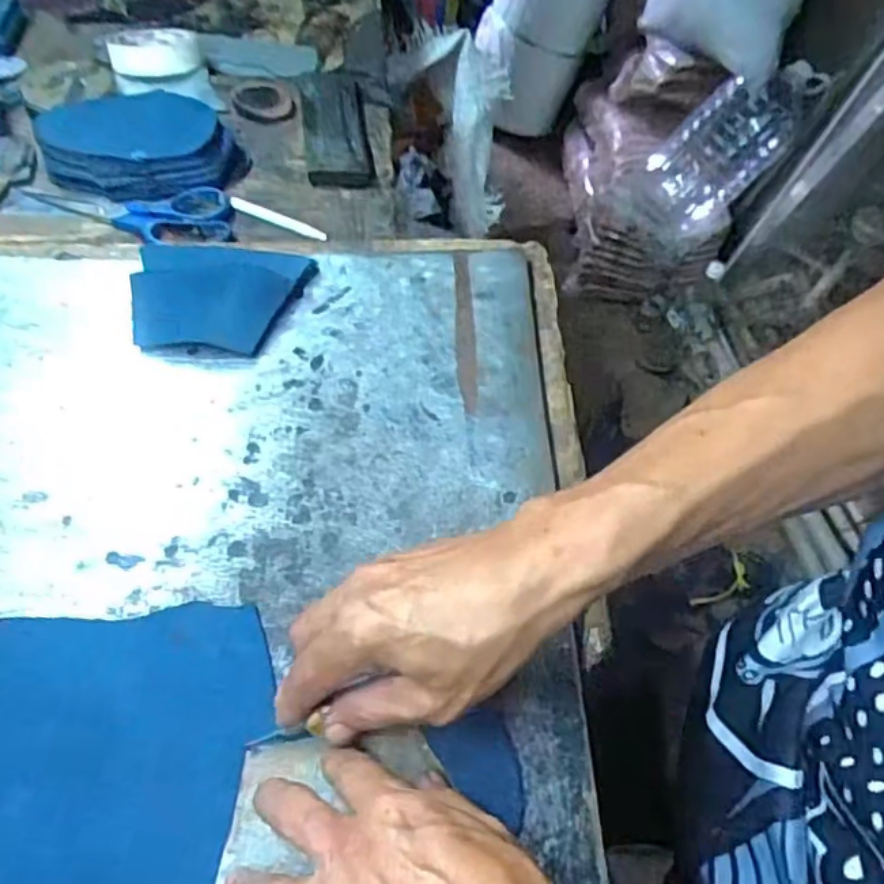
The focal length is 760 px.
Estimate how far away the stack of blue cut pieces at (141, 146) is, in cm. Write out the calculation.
Endpoints: (44, 168), (244, 150)
Real span ≈ 16.4 cm
Apparent span = √((244 − 44)² + (168 − 150)²) = 201 px
Distance = focal length × real span / apparent span = 760 × 16.4 / 201 = 62.0 cm
